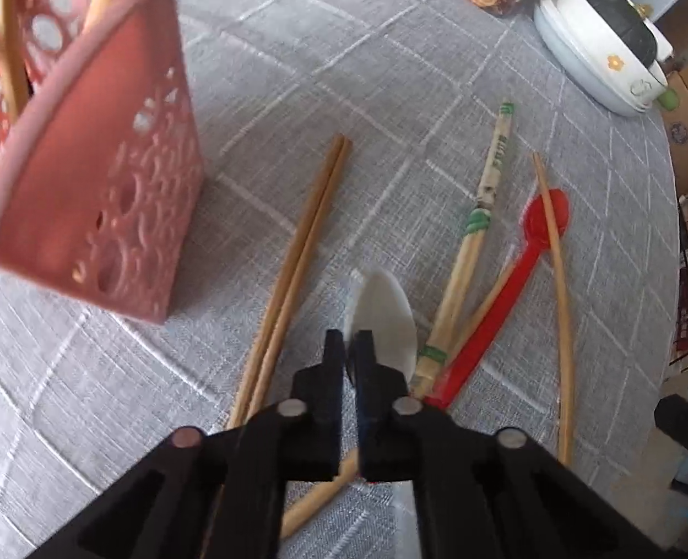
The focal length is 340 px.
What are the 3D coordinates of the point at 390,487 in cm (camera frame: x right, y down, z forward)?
(1.9, 8.8, 12.3)

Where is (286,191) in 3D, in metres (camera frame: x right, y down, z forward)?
(-0.025, -0.037, 0.140)

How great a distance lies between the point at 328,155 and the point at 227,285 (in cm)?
7.3

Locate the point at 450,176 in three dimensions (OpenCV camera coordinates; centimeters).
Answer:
(5.5, -5.3, 16.3)

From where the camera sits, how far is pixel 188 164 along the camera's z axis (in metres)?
0.106

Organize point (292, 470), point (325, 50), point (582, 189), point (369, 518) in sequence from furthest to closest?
point (582, 189)
point (325, 50)
point (369, 518)
point (292, 470)

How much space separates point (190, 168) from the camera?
0.361ft

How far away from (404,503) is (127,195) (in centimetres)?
15.0

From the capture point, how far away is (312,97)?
6.05 inches

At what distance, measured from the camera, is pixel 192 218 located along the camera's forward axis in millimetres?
127

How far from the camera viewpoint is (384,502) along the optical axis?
121mm

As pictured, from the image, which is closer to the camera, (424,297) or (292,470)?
(292,470)

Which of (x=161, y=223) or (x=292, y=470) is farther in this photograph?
(x=161, y=223)

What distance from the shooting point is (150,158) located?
73 millimetres

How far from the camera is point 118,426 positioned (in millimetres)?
103

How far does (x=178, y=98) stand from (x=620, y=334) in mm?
274

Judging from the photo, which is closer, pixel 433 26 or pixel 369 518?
pixel 369 518

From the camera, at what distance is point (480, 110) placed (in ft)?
0.597

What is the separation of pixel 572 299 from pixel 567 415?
0.068m

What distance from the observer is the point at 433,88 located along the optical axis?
17.6 cm

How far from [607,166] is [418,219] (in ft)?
0.687

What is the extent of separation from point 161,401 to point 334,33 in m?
0.216

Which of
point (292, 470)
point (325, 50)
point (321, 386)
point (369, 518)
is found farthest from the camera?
point (325, 50)
